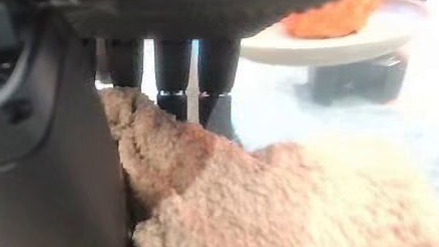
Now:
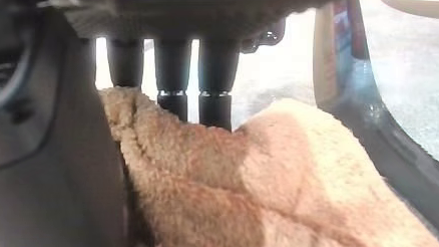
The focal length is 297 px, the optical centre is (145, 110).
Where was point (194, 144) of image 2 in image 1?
moved
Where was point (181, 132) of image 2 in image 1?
moved
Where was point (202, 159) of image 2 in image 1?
moved
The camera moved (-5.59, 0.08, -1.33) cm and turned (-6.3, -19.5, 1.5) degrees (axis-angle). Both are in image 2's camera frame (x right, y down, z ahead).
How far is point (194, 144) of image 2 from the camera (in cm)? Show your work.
Same point in image 1: it moved, so can't triangulate
Depth: about 8.9 cm
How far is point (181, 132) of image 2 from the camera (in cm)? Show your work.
Same point in image 1: it moved, so can't triangulate
Depth: about 9.1 cm
